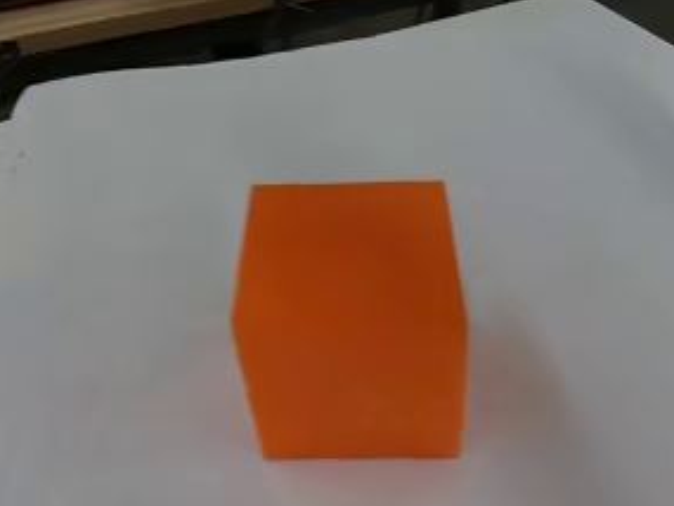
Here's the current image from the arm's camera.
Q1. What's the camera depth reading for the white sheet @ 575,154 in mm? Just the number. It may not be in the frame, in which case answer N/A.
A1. 453

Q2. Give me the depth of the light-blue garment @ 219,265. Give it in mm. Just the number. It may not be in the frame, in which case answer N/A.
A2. N/A

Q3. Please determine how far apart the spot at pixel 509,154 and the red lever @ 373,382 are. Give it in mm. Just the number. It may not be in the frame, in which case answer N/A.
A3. N/A

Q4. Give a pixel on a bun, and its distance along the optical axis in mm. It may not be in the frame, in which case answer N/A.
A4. N/A

